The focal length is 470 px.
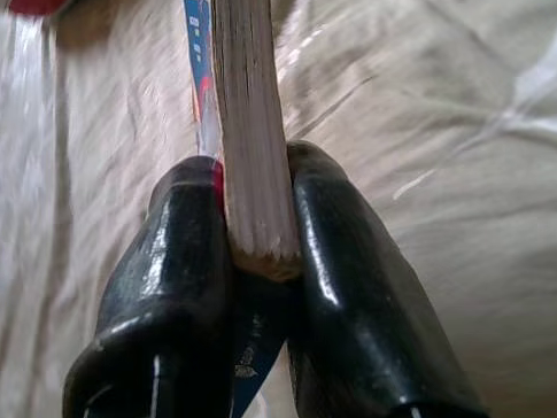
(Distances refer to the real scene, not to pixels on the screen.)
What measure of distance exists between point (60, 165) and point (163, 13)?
242 millimetres

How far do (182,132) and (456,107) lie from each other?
0.243 metres

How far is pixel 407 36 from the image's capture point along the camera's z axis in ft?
0.888

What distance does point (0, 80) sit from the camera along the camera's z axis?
836mm

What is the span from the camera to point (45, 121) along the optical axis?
64.3cm

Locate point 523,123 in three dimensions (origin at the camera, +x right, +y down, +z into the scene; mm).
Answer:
(110, -39, 215)

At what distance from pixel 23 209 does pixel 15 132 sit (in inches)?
6.82

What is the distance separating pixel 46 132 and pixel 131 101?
227mm

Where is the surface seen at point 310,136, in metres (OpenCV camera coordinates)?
(0.020, -0.048, 0.304)

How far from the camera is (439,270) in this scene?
226 millimetres

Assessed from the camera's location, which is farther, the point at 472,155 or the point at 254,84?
the point at 472,155

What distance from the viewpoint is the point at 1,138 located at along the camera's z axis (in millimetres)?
762

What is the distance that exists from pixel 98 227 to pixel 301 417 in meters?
0.447

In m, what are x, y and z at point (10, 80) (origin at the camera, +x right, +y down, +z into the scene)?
(-0.493, -0.235, 0.794)

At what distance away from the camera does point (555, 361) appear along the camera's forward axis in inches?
7.54

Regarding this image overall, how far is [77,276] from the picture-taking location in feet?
1.577

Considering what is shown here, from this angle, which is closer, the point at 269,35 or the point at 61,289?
the point at 269,35

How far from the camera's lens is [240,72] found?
0.274 feet

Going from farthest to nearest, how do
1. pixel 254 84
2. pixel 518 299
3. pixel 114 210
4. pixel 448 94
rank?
1. pixel 114 210
2. pixel 448 94
3. pixel 518 299
4. pixel 254 84

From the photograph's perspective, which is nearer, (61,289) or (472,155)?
(472,155)

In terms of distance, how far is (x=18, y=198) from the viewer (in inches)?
25.48

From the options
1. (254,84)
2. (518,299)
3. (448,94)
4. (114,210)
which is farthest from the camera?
(114,210)

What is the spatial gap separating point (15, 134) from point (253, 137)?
782 mm
